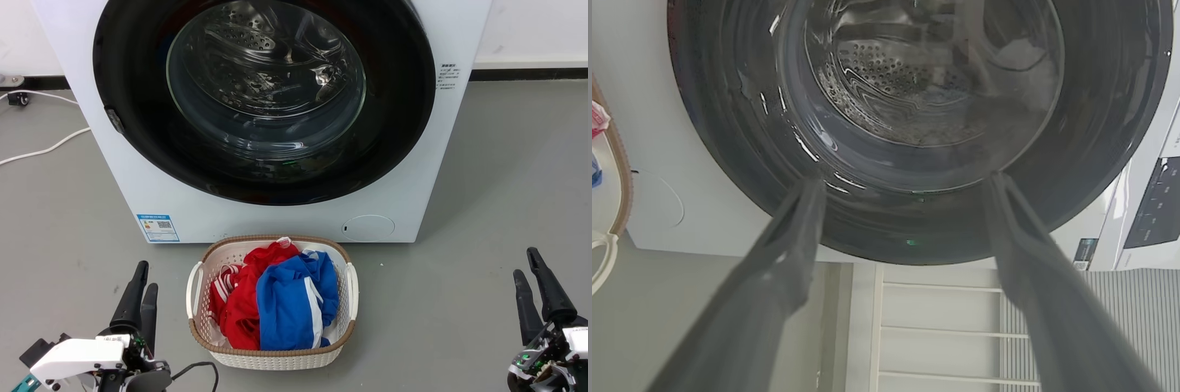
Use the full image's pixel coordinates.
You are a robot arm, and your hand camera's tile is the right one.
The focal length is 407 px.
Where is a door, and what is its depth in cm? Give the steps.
Location: (726, 80)
Edges: (673, 69), (1167, 69)
Size in pixels = 1167 - 673 = 494 px
Real size ≈ 49.6 cm
Distance from the camera = focal length · real size / size in pixels = 407 · 49.6 / 494 = 40.9 cm
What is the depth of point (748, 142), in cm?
46.2
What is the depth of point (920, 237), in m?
0.526
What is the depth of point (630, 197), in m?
0.469
